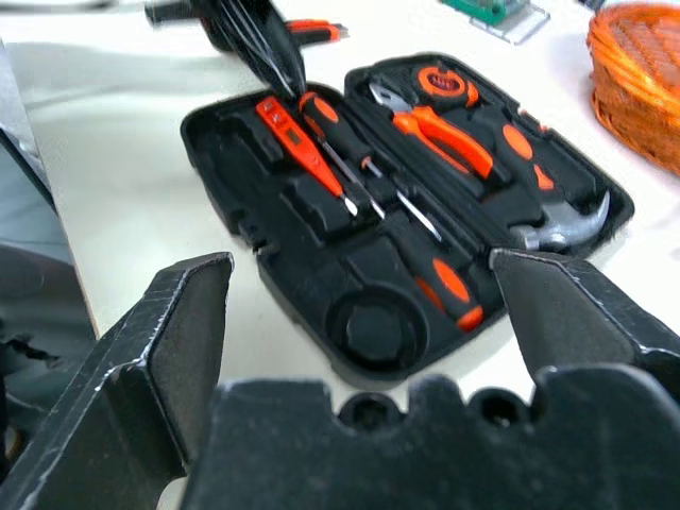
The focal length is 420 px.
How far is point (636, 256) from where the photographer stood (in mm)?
330

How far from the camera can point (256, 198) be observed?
27.7 centimetres

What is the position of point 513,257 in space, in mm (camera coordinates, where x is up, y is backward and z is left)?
(-1, -94, -39)

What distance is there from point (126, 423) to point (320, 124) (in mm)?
295

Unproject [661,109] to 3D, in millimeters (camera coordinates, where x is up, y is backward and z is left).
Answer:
(114, -333, -259)

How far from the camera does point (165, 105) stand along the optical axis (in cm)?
34.1

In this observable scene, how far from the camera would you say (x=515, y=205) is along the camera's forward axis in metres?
0.309

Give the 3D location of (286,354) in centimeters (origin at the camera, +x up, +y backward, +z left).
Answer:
(-5.7, -23.5, 2.9)

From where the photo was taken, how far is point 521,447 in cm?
4.3

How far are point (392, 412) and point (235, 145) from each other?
288mm

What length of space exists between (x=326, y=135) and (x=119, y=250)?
0.167 meters

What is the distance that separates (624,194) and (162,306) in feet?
1.170

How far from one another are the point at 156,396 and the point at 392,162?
278 mm

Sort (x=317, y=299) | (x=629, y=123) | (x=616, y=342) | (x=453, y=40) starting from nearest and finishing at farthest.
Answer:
1. (x=616, y=342)
2. (x=317, y=299)
3. (x=629, y=123)
4. (x=453, y=40)

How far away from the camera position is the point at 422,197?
297 millimetres

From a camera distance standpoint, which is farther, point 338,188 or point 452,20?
point 452,20

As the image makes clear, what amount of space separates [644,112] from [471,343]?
264 millimetres

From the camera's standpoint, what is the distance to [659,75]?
471 millimetres

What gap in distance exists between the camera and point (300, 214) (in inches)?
10.91

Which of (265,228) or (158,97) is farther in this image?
(158,97)

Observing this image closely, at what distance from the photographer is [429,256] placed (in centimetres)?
26.4

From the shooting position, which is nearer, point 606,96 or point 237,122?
point 237,122

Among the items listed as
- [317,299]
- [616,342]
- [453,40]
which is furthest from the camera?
[453,40]
